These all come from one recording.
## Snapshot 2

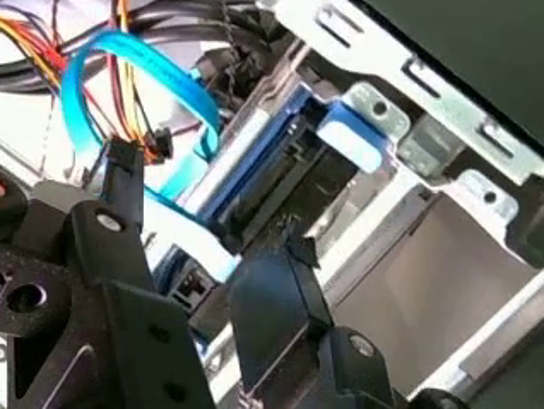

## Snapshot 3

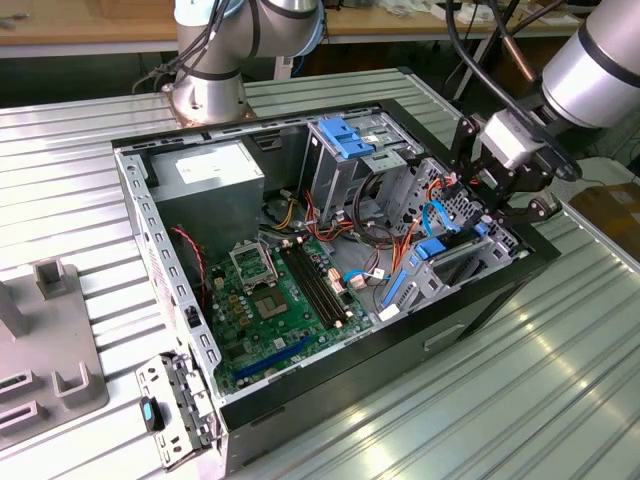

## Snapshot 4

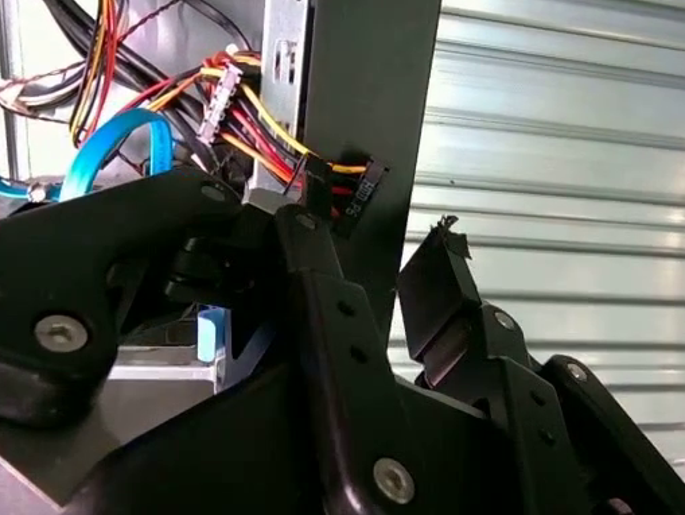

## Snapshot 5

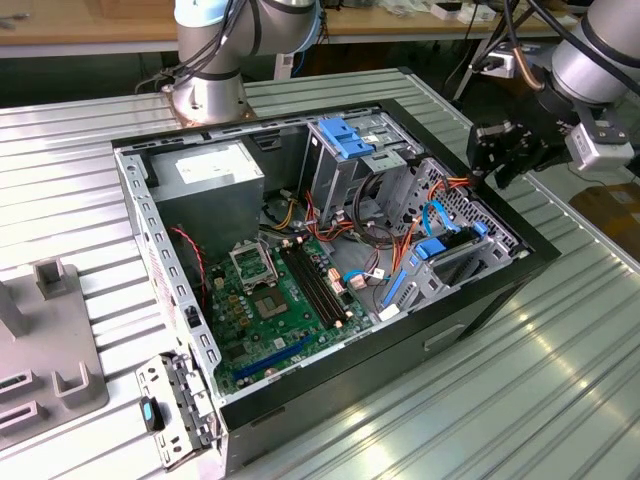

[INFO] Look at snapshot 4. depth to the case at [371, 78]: 15.7 cm
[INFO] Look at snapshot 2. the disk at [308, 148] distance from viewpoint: 18.2 cm
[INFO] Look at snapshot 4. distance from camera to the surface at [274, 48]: 15.4 cm
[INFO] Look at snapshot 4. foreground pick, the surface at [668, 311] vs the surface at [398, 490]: the surface at [398, 490]
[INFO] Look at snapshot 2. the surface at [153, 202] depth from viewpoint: 17.1 cm
